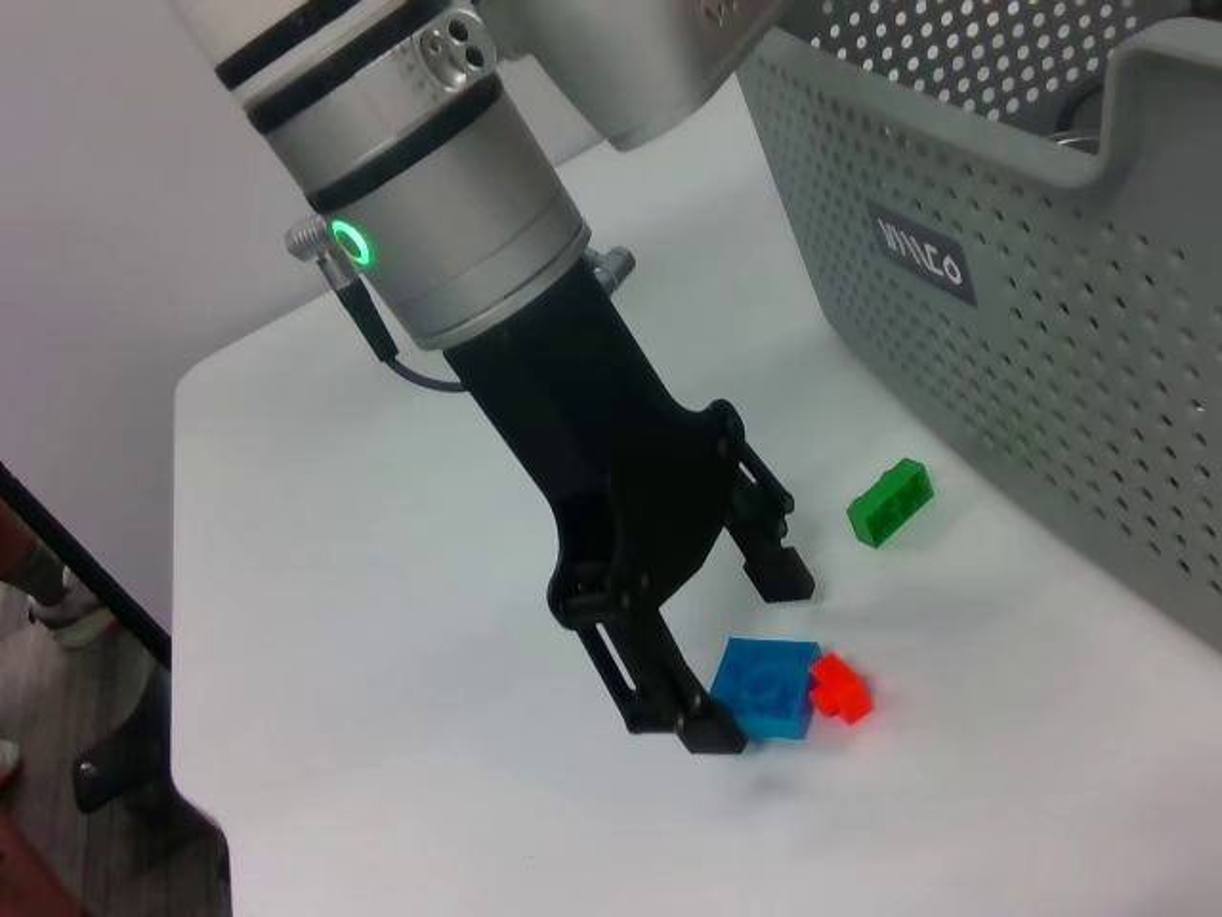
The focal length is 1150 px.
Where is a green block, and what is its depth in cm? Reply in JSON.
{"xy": [888, 503], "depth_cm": 40.8}
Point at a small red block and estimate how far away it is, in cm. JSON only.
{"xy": [835, 688], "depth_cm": 35.5}
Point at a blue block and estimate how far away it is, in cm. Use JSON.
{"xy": [766, 688], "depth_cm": 36.8}
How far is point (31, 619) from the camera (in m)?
2.086
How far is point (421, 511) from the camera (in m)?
0.542
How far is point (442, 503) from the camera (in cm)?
54.0
